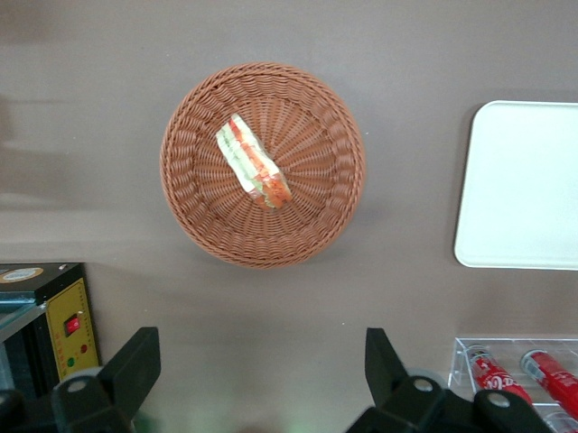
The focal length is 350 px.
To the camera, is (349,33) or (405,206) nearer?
(349,33)

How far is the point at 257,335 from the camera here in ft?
2.04

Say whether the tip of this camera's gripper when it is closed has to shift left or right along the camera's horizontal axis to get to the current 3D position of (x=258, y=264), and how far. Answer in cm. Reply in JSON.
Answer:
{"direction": "left", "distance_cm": 3.7}

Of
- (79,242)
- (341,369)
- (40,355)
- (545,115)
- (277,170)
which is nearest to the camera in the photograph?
(277,170)

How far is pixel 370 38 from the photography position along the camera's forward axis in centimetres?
50.9

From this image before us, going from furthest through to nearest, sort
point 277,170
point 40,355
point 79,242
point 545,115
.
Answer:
1. point 79,242
2. point 545,115
3. point 40,355
4. point 277,170

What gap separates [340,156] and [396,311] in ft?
0.95

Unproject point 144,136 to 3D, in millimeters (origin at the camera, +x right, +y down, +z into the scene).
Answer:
(-228, -132, 543)

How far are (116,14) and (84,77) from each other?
0.10m

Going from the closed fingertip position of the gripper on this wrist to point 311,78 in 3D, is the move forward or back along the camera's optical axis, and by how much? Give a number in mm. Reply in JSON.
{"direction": "forward", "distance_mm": 310}

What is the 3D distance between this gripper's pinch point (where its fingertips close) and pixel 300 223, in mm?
401

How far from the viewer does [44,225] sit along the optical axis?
577 millimetres

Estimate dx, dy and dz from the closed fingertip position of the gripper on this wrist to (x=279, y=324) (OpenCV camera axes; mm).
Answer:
(-9, 130, 454)

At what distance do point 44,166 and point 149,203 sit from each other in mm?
174

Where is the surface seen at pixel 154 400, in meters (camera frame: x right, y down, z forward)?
(-0.258, 0.338, 0.656)

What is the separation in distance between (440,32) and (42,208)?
67.8 cm

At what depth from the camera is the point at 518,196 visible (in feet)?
1.84

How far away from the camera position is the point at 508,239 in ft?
1.89

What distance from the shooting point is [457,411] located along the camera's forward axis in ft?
0.33

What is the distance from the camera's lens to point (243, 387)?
649 millimetres

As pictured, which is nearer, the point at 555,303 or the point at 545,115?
the point at 545,115

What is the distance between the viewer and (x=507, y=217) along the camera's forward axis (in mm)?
568

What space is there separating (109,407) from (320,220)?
1.544 feet

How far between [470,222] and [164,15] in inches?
22.26

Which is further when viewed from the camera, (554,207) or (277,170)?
(554,207)

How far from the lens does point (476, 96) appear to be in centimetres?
52.7

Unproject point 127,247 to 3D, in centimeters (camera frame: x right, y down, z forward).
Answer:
(-27.5, 4.4, 58.6)
